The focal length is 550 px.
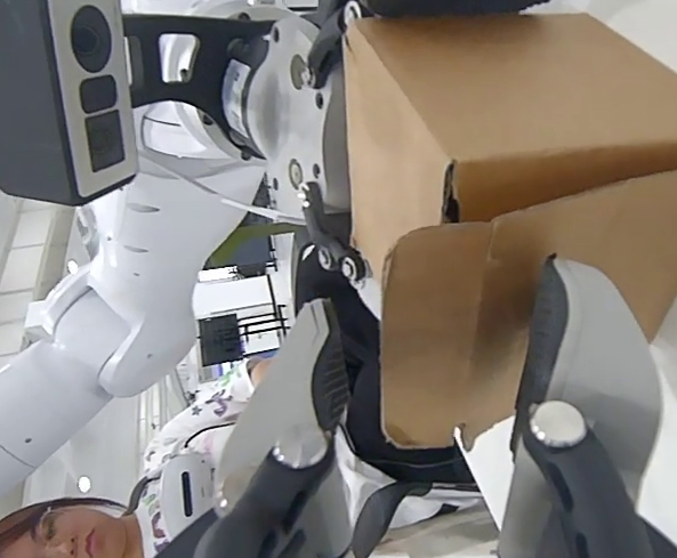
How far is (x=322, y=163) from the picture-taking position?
0.21 metres

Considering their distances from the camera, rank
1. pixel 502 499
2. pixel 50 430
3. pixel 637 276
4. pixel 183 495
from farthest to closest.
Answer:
pixel 183 495, pixel 50 430, pixel 502 499, pixel 637 276

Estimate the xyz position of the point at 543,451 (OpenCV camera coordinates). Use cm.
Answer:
(3.0, 2.5, 7.6)

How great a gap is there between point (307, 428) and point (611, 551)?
4.8 centimetres

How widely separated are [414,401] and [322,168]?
0.358 feet

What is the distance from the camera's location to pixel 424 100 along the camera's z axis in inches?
4.75

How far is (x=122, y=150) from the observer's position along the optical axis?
216mm

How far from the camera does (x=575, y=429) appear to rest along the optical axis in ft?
0.25

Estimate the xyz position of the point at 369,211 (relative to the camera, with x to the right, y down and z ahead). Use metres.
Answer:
(0.009, -0.021, 0.164)

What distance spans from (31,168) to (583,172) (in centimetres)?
17.0

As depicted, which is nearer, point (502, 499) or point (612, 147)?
point (612, 147)

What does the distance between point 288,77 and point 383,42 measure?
3.49 inches

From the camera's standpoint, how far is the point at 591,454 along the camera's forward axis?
7.4 cm

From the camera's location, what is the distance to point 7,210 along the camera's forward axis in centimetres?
595.6

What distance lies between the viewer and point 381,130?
141mm

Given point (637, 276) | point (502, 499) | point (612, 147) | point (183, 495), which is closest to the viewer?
point (612, 147)

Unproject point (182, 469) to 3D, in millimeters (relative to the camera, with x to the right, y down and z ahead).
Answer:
(-247, 300, 918)

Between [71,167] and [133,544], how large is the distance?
915mm

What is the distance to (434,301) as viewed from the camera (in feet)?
0.36

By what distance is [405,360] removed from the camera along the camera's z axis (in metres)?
0.12

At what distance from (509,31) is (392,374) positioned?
0.340 ft

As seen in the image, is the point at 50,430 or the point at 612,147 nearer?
the point at 612,147

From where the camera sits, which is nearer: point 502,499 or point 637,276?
point 637,276
